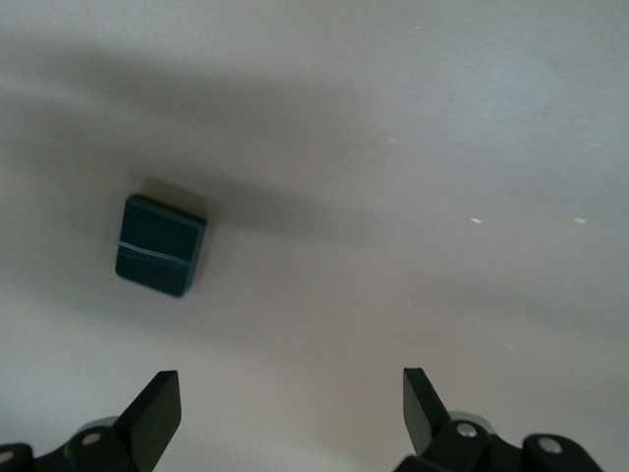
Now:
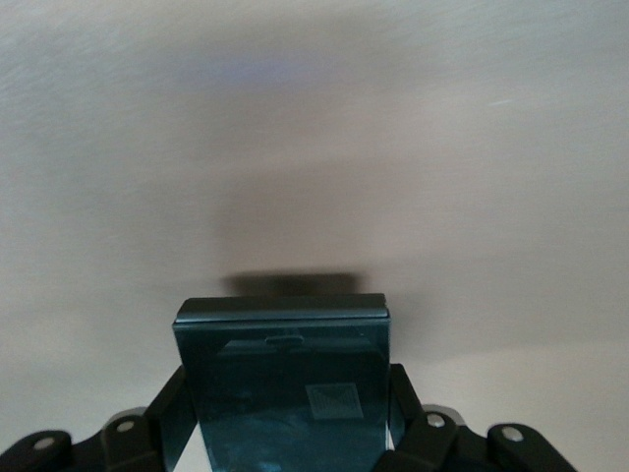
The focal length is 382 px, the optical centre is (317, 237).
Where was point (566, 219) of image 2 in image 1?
[336, 236]
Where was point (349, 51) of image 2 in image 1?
[271, 143]
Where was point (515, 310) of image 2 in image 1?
[310, 271]
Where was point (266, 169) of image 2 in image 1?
[228, 171]
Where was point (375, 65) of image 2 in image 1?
[279, 151]
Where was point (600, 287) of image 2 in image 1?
[346, 273]
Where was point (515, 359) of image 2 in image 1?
[306, 297]
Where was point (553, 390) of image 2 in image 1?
[320, 321]
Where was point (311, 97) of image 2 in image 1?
[253, 152]
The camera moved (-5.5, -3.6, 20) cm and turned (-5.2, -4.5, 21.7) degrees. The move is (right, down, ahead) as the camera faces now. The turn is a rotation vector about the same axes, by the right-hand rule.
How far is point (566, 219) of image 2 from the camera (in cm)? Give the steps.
Same point in image 1: (336, 236)
Lens distortion: small
Without the rotation = (336, 236) rotated by (5.2, 4.5, -21.7) degrees = (357, 189)
Shift in x = 357 − 566 = -209 px
Pixels from centre = 357 − 317 = 40 px
Depth = (focal length × move right − pixels from centre × move ahead) ÷ shift = (382 × (-5.5) − 40 × 20) ÷ (-209) = (-2101 − 800) ÷ (-209) = -2901 ÷ (-209) = 13.9 cm
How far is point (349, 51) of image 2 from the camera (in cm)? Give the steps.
Same point in image 1: (271, 143)
Lens distortion: small
Without the rotation = (271, 143) rotated by (5.2, 4.5, -21.7) degrees = (261, 126)
Shift in x = 261 − 349 = -88 px
Pixels from centre = 261 − 317 = -56 px
Depth = (focal length × move right − pixels from centre × move ahead) ÷ shift = (382 × (-5.5) − (-56) × 20) ÷ (-88) = (-2101 − (-1120)) ÷ (-88) = -981 ÷ (-88) = 11.1 cm
